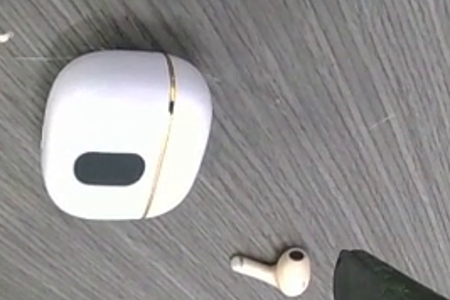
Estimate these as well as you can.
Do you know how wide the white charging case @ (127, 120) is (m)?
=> I'd estimate 0.043 metres.
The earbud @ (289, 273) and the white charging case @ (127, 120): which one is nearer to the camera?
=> That's the white charging case.
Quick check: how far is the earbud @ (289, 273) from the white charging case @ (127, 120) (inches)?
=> Close to 4.5 inches.
